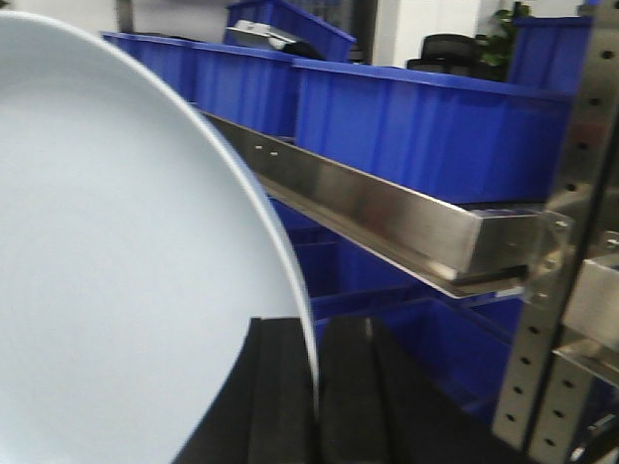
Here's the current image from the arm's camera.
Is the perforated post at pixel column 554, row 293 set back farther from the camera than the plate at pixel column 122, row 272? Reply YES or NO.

YES.

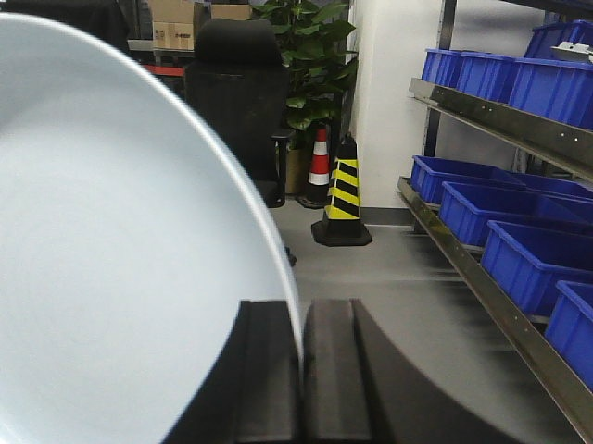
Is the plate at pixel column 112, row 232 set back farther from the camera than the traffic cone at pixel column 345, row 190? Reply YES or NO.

NO.

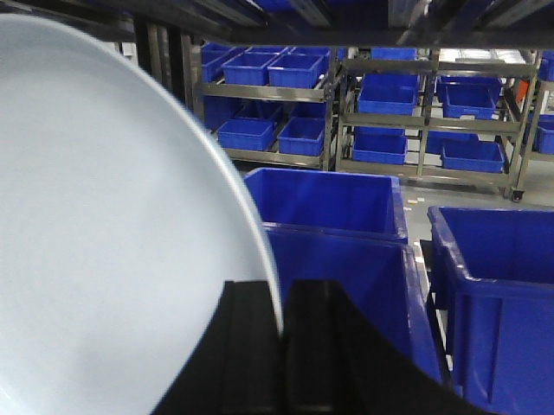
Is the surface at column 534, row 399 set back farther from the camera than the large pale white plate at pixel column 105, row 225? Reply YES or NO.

YES.

